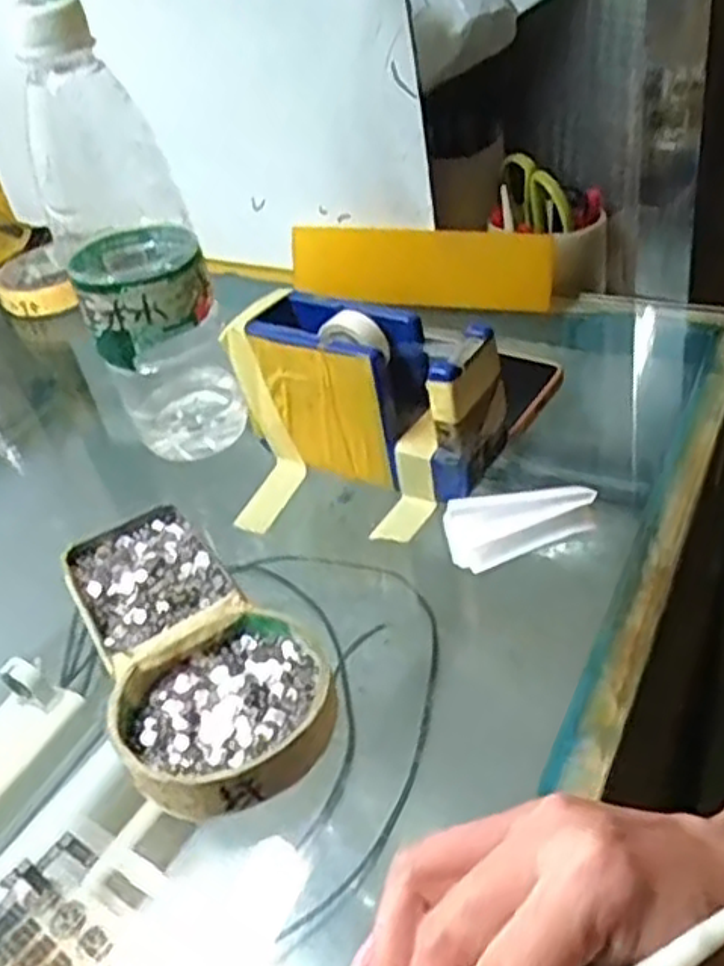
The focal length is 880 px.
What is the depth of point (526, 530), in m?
0.40
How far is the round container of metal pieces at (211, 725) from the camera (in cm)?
33.6
